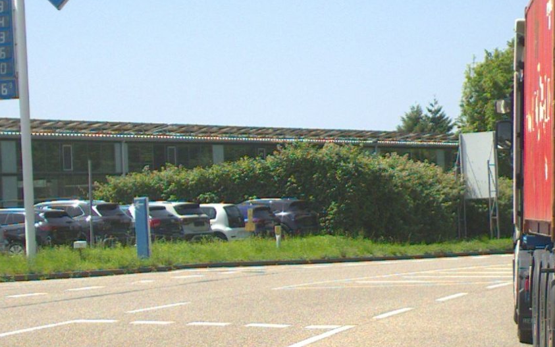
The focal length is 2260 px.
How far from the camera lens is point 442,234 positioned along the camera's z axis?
7566cm

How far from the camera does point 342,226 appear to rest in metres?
72.1

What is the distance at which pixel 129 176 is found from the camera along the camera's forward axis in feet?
249

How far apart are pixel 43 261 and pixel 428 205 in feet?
84.9

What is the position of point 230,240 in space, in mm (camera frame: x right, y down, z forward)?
(-1307, 1834, 61918)

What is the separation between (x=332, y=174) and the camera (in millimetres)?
72316

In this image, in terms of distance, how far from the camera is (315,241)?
6559 centimetres

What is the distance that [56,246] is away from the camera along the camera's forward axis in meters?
51.7

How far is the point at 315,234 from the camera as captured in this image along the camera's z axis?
69750 mm

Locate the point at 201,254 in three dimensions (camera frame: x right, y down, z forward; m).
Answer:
(-1.82, 1.94, 54.36)

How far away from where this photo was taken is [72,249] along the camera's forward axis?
56.5 meters

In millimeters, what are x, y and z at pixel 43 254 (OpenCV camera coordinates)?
(-5543, 1901, 53362)

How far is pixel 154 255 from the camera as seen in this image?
2145 inches
